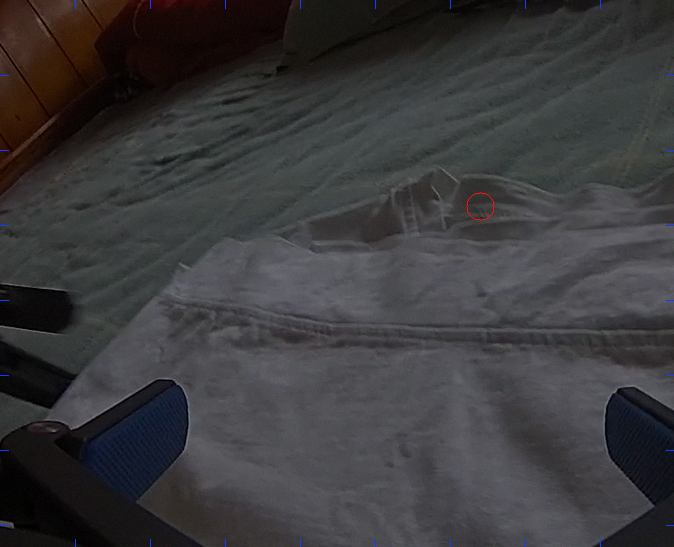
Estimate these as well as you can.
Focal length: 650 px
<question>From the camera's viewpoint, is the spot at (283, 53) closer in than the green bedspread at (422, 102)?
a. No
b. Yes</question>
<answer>a</answer>
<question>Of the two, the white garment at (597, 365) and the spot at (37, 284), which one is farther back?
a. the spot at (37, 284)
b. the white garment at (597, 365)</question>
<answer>a</answer>
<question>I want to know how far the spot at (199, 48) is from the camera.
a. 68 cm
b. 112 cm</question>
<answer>b</answer>
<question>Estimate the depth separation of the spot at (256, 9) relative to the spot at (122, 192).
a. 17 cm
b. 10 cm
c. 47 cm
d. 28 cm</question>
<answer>d</answer>
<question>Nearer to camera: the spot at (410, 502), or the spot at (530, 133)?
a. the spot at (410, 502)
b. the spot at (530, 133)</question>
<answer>a</answer>
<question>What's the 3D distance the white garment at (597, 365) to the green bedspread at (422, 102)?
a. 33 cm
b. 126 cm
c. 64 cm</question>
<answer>a</answer>
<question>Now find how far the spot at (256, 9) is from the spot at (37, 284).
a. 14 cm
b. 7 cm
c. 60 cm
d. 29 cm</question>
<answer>c</answer>
